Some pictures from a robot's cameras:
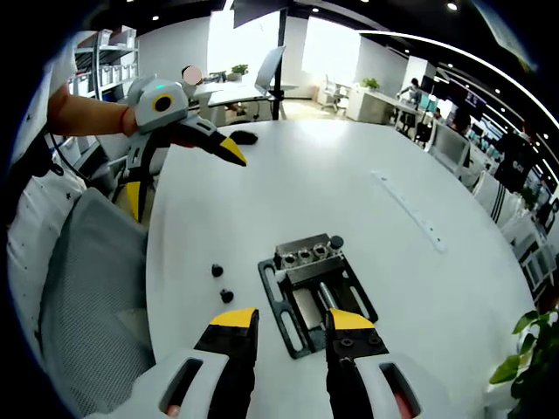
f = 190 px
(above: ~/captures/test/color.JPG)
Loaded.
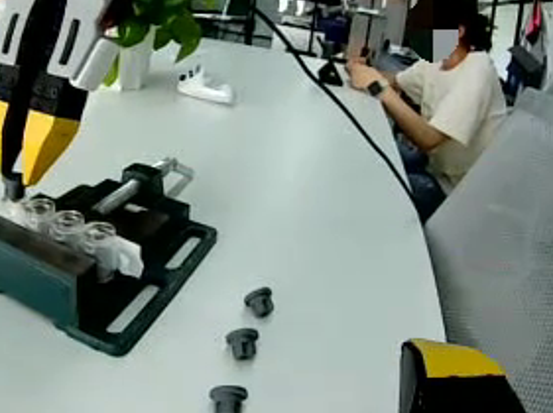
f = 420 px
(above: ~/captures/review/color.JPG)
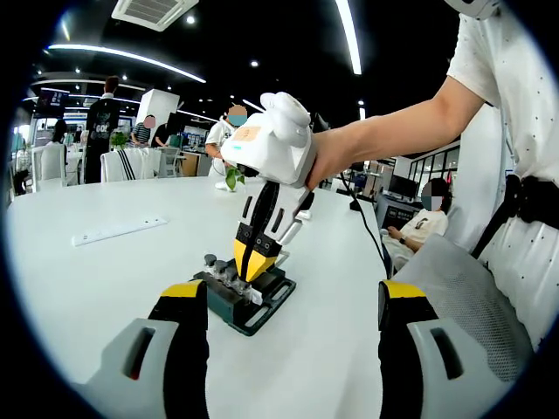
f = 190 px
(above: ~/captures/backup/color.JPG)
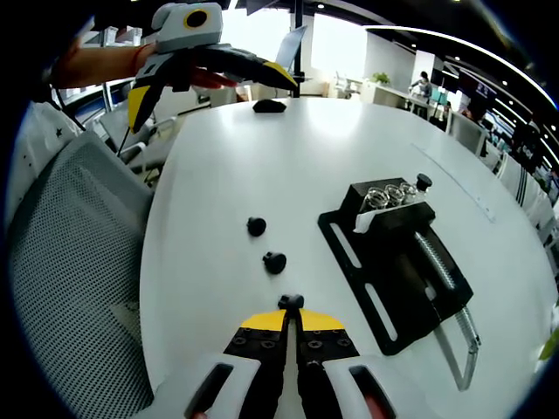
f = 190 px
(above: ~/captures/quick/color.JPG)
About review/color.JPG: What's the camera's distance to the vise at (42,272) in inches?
7.7
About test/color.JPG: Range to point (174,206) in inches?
13.4
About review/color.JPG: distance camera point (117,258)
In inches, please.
8.8
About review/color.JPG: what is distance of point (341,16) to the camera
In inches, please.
167.7
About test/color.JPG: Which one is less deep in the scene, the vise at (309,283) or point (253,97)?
vise at (309,283)
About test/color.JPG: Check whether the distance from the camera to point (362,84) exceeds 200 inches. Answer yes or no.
No.
